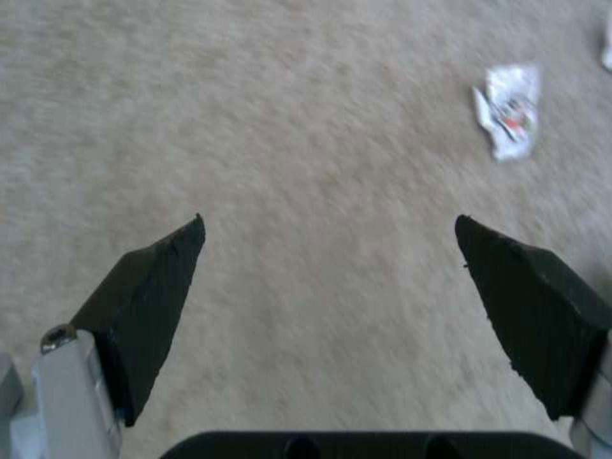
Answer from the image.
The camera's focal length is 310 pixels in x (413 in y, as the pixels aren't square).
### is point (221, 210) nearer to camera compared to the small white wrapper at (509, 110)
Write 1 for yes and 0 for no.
1

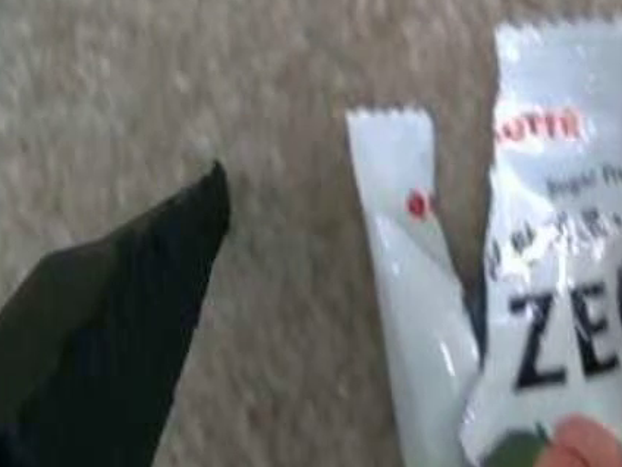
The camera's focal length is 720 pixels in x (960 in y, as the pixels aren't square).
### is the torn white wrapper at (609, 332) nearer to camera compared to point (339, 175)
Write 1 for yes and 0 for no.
1

